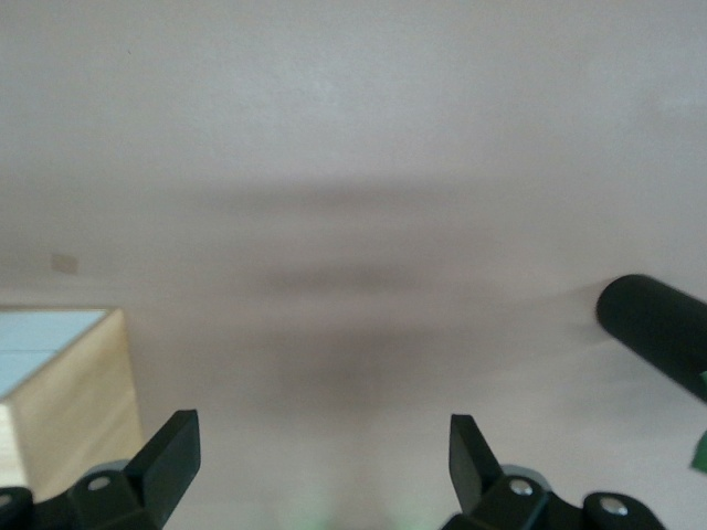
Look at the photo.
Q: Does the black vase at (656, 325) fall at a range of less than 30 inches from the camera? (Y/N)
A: Y.
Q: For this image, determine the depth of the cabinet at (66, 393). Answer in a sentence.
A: It's about 17.1 inches away.
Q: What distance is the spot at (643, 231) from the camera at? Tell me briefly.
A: Roughly 21.9 inches.
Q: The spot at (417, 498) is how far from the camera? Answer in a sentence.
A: I'd say 26.2 inches.
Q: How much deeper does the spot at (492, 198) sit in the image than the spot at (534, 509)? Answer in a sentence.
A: That's about 17.1 inches.
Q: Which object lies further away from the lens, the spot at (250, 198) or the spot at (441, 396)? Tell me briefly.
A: Farther: the spot at (441, 396)
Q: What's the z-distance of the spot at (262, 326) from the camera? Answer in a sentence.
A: It's 22.1 inches away.
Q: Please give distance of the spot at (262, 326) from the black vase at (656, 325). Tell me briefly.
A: ~18.4 inches
